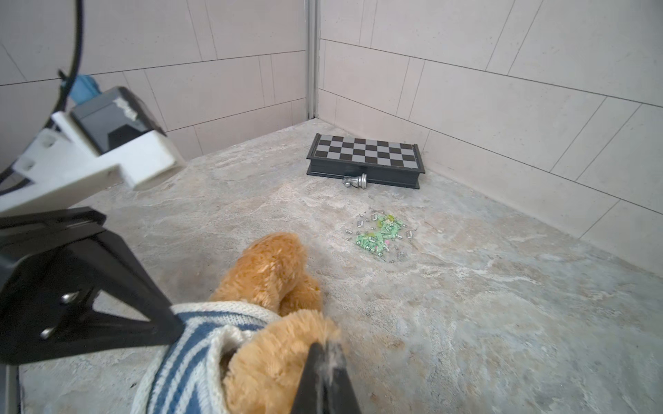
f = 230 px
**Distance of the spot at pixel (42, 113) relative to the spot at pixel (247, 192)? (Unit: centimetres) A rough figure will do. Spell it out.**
thirty-eight centimetres

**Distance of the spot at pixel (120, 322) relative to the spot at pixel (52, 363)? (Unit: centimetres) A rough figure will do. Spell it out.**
twenty centimetres

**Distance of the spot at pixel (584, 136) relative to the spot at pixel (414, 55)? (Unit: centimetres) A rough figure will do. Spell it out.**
thirty-four centimetres

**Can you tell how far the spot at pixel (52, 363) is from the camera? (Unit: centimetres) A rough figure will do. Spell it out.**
twenty-five centimetres

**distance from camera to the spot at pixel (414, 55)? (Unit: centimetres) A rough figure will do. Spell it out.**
fifty-one centimetres

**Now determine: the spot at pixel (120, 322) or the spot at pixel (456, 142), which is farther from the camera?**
the spot at pixel (456, 142)

